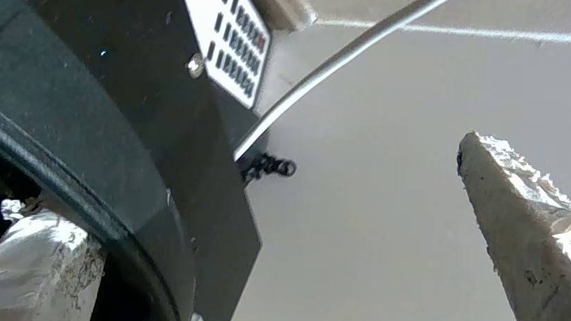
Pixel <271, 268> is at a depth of 429 millimetres.
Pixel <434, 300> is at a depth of 370 millimetres.
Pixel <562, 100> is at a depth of 362 millimetres.
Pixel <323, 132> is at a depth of 436 millimetres.
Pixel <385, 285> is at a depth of 387 millimetres.
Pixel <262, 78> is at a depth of 448 millimetres.
